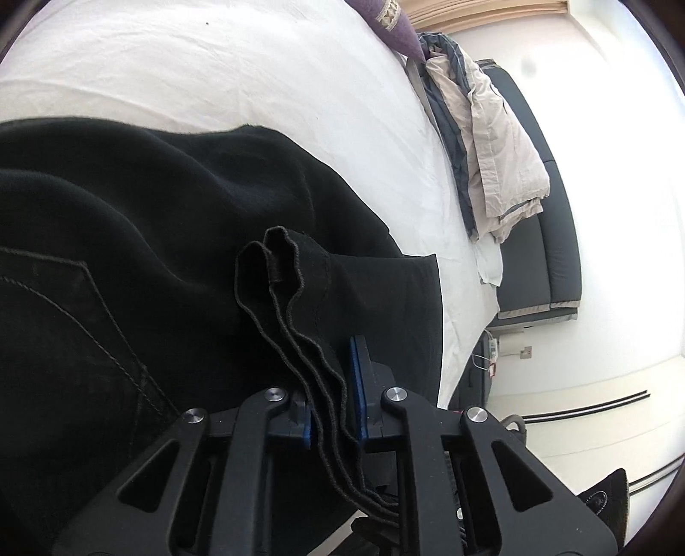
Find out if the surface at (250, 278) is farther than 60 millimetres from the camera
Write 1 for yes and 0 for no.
1
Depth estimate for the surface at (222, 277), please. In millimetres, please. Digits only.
116
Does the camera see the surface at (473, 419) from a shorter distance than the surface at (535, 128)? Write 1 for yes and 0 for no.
1
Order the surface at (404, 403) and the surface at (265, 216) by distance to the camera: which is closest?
surface at (404, 403)
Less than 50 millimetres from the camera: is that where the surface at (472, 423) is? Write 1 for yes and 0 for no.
0
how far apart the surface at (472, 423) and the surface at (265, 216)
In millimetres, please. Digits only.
130
